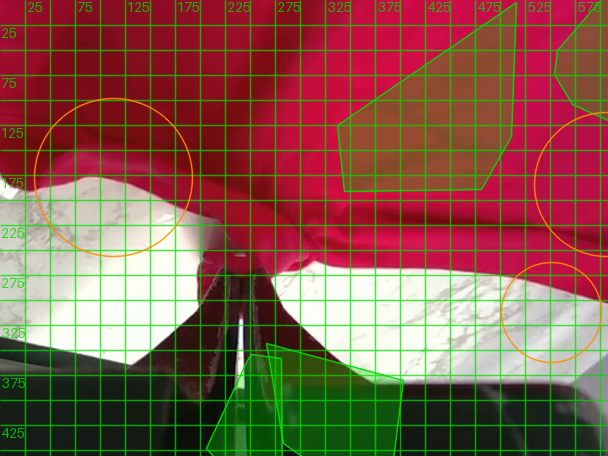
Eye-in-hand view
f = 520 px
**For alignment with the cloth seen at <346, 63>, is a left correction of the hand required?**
No

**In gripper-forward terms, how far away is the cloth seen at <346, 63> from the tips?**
It's 12.8 centimeters.

